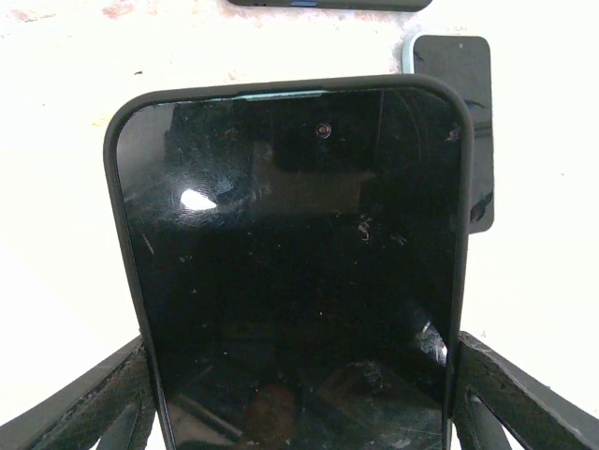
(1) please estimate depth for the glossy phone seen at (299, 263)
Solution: 8.6 centimetres.
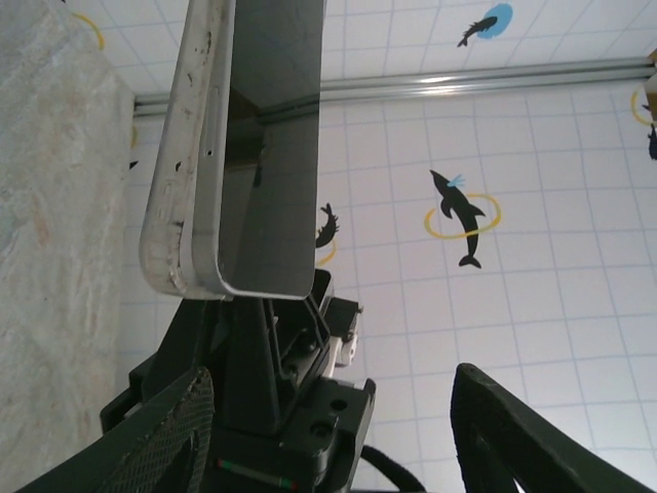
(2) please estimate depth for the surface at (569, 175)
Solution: 71.7 centimetres.
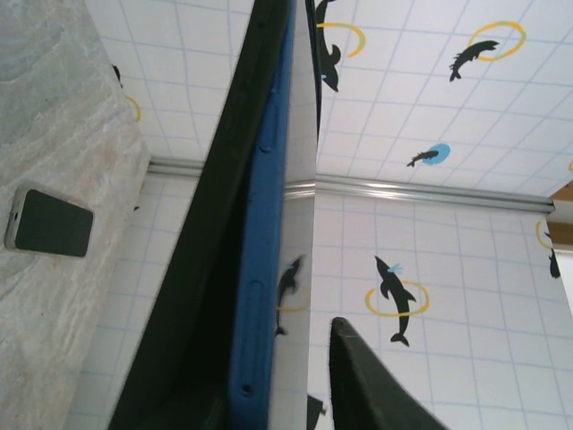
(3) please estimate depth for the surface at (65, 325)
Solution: 50.4 centimetres.
